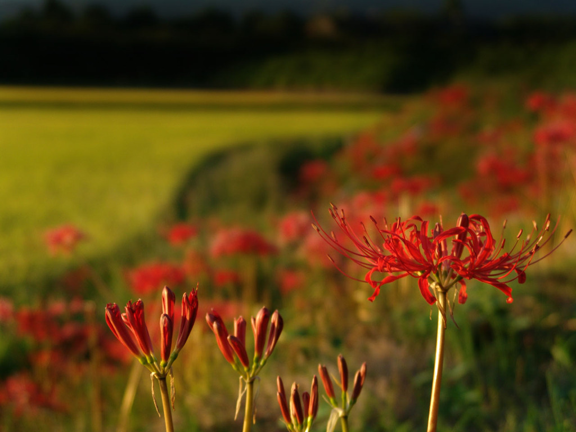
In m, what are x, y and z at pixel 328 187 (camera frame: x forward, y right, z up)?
(7.85, 0.55, 0.39)

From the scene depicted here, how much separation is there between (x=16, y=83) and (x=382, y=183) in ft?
93.0

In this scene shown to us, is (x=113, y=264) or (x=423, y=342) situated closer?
(x=423, y=342)

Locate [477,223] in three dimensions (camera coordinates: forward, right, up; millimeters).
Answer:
(964, 320, -12)

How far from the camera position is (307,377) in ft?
7.57

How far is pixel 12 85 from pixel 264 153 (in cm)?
2479

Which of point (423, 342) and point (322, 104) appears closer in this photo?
point (423, 342)

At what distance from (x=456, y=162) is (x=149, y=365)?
8300 millimetres

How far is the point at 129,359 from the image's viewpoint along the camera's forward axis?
2.71 m

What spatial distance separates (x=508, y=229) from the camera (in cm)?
415

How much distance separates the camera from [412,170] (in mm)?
8609

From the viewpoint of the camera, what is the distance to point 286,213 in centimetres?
668

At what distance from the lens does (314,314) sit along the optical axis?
9.62ft

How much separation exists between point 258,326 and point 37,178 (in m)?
9.27

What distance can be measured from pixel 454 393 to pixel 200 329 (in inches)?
38.1

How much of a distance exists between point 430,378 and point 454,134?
742 cm

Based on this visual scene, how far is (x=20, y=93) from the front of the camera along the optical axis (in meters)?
29.7

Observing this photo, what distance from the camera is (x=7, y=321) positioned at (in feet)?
9.68

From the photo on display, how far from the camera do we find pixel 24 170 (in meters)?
9.90

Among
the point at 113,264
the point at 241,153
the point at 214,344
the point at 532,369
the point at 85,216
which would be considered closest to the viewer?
the point at 532,369

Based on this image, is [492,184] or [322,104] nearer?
[492,184]

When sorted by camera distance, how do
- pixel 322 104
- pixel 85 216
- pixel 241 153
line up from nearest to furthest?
pixel 85 216
pixel 241 153
pixel 322 104

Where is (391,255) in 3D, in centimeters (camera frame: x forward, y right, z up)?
(77, 14, -5)
